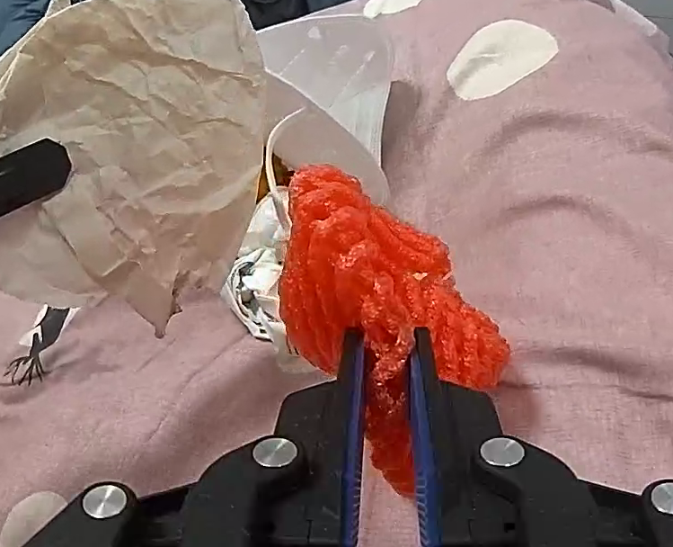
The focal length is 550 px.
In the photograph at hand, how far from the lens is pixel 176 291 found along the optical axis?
0.210 meters

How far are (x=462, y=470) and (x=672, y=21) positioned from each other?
136.6cm

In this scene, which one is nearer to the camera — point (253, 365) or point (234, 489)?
point (234, 489)

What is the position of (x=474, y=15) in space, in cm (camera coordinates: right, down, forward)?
(9.3, -17.6, 34.2)

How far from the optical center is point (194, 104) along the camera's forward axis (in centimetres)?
19.1

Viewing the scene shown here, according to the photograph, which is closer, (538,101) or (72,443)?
(72,443)

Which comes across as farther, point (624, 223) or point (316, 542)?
point (624, 223)

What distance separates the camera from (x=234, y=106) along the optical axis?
20.2cm

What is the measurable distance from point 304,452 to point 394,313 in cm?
4.7

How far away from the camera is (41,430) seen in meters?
0.252

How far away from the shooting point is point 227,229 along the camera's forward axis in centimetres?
21.1

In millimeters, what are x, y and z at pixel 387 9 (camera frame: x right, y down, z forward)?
(39, -215, 416)

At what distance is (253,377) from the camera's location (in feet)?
0.808

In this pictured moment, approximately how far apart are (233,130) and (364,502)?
0.139 m

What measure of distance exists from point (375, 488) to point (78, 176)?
14.1cm

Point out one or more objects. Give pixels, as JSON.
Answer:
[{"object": "orange foam net", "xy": [377, 277]}]

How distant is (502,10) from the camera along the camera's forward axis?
0.328 m

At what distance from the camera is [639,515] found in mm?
66
